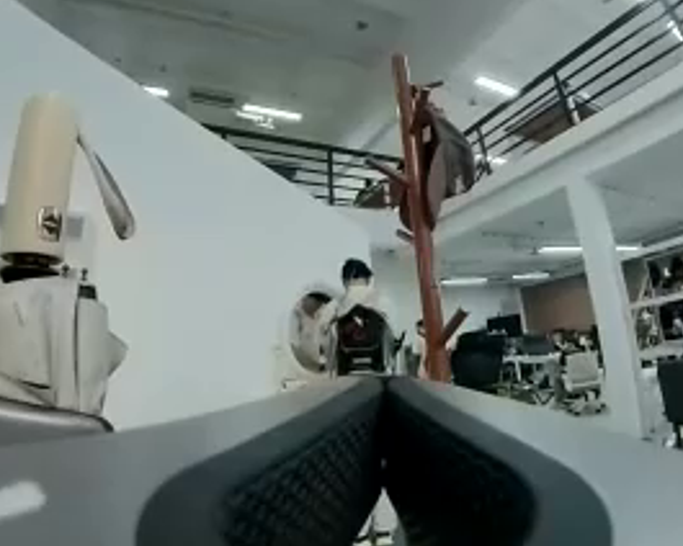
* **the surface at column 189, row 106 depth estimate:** 20.9ft
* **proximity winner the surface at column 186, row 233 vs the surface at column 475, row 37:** The surface at column 186, row 233
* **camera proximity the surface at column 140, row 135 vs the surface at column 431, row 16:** The surface at column 140, row 135
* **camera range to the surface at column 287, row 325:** 9.0ft
